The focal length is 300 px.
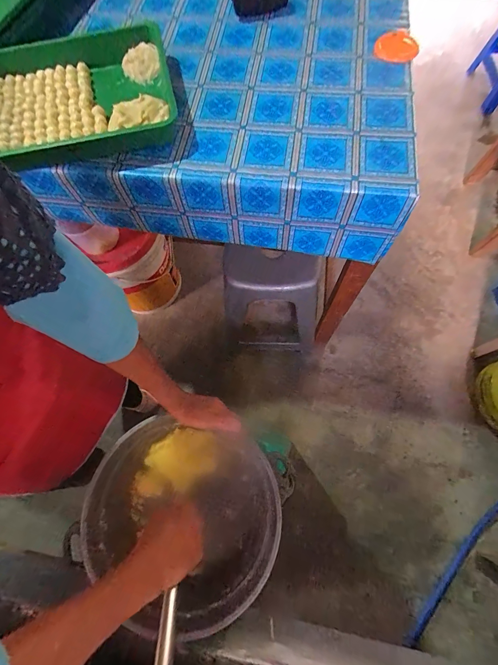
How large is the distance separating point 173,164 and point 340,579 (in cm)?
114.0

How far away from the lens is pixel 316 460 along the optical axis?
3.428 ft

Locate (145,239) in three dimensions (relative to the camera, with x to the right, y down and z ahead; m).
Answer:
(-0.299, -0.268, 0.876)

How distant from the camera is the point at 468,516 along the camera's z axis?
95.3cm

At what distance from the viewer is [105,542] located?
50.5 centimetres

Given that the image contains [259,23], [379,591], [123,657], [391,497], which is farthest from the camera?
[391,497]

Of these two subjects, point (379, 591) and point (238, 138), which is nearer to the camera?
point (238, 138)

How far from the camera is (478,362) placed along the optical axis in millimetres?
1059

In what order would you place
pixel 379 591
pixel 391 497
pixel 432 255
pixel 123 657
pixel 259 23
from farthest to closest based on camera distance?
pixel 432 255
pixel 391 497
pixel 379 591
pixel 259 23
pixel 123 657

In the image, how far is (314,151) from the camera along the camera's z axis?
500 millimetres

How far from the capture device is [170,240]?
42.72 inches

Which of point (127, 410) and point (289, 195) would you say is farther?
point (127, 410)

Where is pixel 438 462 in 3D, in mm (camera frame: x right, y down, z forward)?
(631, 433, 1006)

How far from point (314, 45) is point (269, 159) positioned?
0.331m

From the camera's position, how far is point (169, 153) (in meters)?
0.493

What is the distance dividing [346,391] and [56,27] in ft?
4.035

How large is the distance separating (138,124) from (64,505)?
119.7 centimetres

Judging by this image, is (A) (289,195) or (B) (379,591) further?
(B) (379,591)

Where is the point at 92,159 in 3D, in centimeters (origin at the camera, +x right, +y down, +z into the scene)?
(-25.0, -27.5, 48.2)

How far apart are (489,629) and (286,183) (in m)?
1.271

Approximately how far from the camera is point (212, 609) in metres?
0.458

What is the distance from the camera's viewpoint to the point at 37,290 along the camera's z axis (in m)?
0.281

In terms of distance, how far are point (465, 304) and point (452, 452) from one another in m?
0.557
